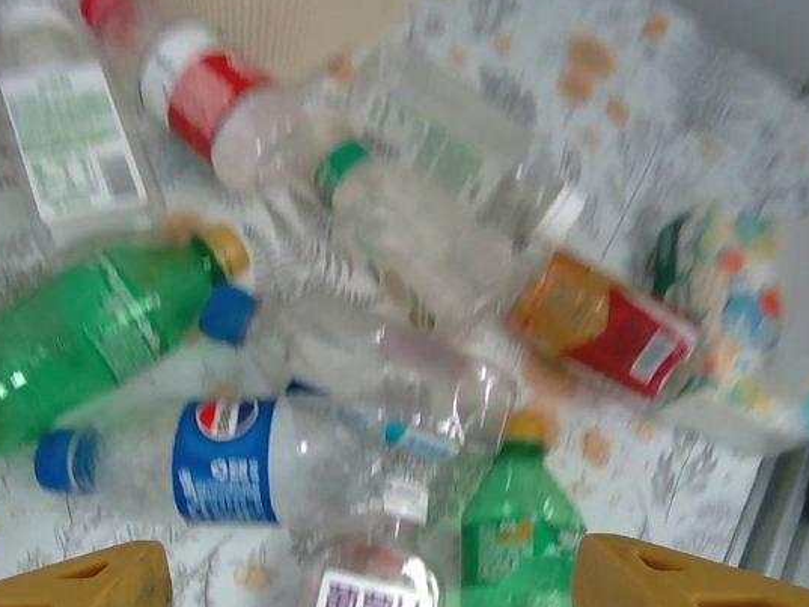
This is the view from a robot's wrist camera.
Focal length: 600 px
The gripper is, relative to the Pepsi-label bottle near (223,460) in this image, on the right.
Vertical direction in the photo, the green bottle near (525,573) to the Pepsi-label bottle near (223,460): up.
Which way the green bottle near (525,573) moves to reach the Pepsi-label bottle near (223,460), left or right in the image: left.
